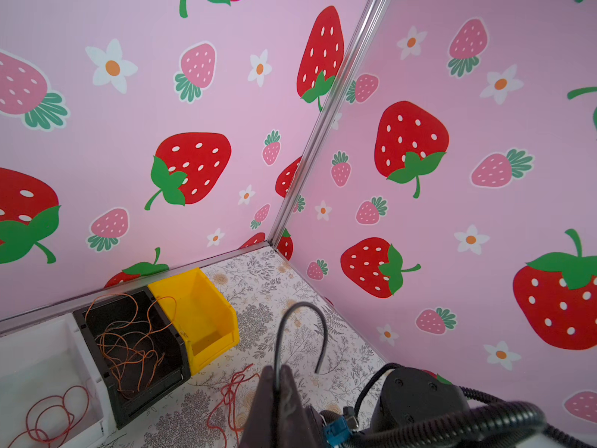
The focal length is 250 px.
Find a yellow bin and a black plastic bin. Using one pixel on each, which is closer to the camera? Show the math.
Yellow bin: pixel (206, 319), depth ~ 58.2 cm
Black plastic bin: pixel (117, 308), depth ~ 46.3 cm
Depths: 46.3 < 58.2
Answer: black plastic bin
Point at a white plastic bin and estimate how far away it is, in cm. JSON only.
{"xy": [30, 364], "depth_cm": 39.6}
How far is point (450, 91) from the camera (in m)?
0.56
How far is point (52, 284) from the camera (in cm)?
48.0
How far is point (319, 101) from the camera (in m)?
0.71
